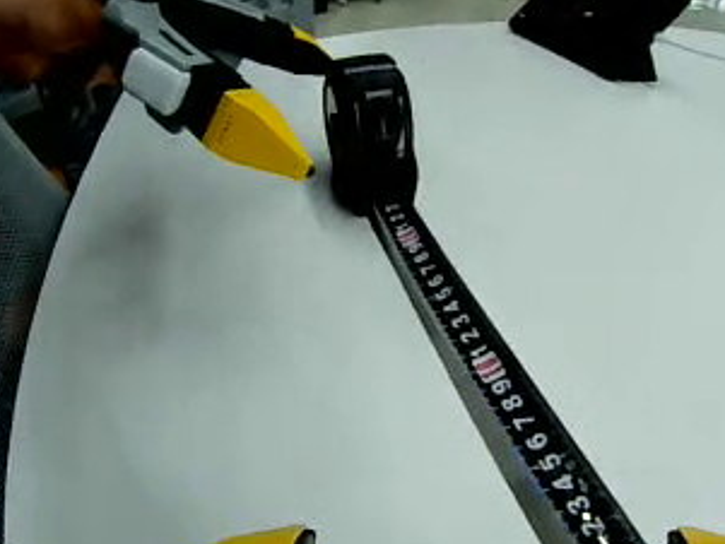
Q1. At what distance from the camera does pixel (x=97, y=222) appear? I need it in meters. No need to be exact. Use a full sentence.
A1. The estimated depth of pixel (x=97, y=222) from the camera is 0.35 m.

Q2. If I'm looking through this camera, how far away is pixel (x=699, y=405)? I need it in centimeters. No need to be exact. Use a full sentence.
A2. From the lens, pixel (x=699, y=405) is about 19 cm away.

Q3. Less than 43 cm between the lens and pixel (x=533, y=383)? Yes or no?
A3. Yes

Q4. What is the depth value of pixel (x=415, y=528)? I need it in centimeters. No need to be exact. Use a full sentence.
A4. Relative to the camera, pixel (x=415, y=528) sits at a depth of 17 cm.

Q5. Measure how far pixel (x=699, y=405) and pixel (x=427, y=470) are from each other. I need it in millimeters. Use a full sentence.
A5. Between pixel (x=699, y=405) and pixel (x=427, y=470), the distance is 126 mm.

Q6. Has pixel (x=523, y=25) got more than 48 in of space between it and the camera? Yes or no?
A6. No

